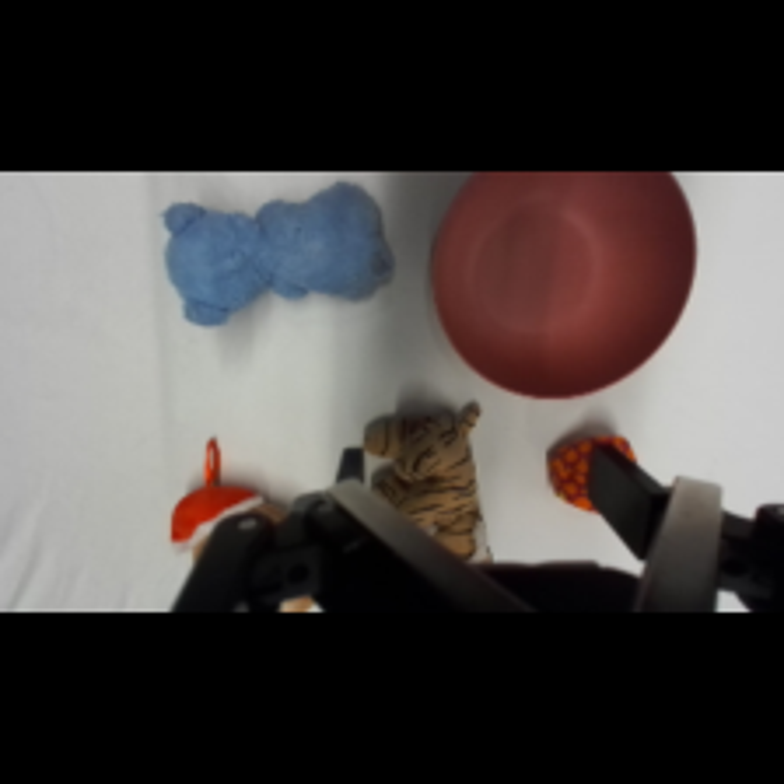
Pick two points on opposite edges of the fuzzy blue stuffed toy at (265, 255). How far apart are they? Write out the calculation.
True span ≈ 14.3 cm
Edge pixels: (168, 268), (384, 240)
Apparent span = √((384 − 168)² + (268 − 240)²) = 218 px
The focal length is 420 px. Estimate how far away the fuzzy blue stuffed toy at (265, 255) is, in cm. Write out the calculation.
Depth = focal length × true span / apparent span = 420 × 14.3 / 218 = 27.6 cm
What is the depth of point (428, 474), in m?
0.311
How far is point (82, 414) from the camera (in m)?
0.368
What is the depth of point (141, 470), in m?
0.378
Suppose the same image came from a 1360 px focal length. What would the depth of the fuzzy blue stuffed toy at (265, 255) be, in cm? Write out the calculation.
Depth = focal length × true span / apparent span = 1360 × 14.3 / 218 = 89.2 cm
